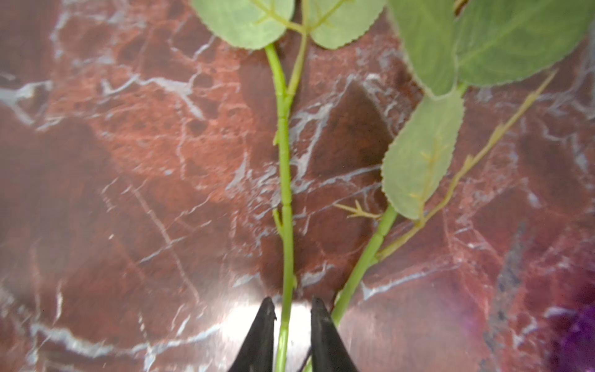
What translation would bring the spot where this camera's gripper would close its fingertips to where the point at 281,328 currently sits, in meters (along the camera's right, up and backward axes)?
(-0.003, -0.016, -0.012)

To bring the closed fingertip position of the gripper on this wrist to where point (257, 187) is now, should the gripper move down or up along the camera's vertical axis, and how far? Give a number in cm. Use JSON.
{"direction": "up", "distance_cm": 5.0}

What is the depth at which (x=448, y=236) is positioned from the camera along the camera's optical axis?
101mm

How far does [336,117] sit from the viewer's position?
9.8 cm

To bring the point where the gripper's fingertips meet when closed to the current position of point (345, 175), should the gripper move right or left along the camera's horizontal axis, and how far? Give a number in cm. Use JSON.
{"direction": "right", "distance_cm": 2.8}

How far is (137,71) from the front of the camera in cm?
10.1

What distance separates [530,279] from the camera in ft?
0.331

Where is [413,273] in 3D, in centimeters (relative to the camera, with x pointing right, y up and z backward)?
(6.1, -4.0, -10.3)

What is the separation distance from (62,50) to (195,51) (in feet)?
0.217

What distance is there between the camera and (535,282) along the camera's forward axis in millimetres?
101

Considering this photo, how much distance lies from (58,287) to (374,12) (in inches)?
8.02

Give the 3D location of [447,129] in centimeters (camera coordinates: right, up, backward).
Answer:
(5.5, 1.9, -7.3)

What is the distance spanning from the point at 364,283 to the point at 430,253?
3.5 cm

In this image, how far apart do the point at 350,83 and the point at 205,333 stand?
0.454 feet

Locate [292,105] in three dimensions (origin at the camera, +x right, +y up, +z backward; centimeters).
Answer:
(0.1, 3.6, -9.9)

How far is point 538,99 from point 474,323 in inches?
4.05

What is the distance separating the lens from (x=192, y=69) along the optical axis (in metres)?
0.100

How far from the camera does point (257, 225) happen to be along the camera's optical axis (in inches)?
4.12

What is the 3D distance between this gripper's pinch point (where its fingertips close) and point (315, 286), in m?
0.019

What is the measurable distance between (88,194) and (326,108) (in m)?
0.127

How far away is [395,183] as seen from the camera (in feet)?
0.264

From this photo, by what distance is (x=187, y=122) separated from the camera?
102mm
